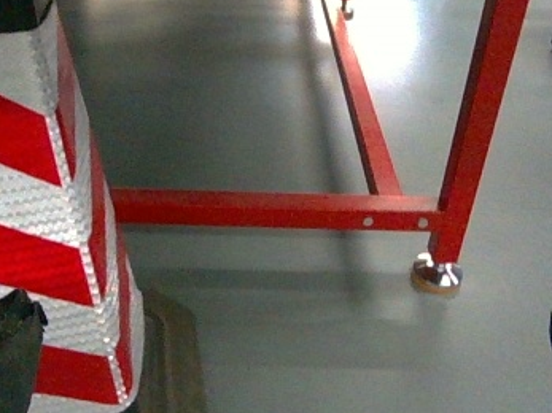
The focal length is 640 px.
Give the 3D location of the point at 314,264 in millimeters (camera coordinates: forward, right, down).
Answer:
(1063, 61, 94)

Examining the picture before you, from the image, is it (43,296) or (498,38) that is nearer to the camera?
(43,296)

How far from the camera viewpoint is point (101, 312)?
624 millimetres

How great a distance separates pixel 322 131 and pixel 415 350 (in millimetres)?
628

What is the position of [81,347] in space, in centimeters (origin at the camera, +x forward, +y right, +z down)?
(63.5, -19.4, 14.1)

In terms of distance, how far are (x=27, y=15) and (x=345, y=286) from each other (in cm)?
67.9

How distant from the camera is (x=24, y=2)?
0.481 m

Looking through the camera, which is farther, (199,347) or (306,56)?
(306,56)

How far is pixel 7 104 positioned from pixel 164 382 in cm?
44.1

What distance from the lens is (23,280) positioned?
0.584 metres

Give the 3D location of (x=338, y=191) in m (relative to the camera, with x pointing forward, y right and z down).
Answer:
(1.219, 0.116, -0.030)

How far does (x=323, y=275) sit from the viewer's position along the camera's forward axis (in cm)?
104.2

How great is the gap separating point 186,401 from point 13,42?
0.492m

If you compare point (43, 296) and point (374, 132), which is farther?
point (374, 132)

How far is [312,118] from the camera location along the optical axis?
1465 mm

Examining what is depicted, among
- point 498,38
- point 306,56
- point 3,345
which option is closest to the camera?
point 3,345

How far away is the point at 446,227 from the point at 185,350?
42.0 cm

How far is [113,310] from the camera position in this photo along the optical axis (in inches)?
25.52

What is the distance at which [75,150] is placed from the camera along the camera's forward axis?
575 mm

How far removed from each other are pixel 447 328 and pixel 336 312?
163mm

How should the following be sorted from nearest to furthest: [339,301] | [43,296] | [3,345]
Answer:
1. [3,345]
2. [43,296]
3. [339,301]

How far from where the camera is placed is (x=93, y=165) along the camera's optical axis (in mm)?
639

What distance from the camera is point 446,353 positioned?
3.028 feet
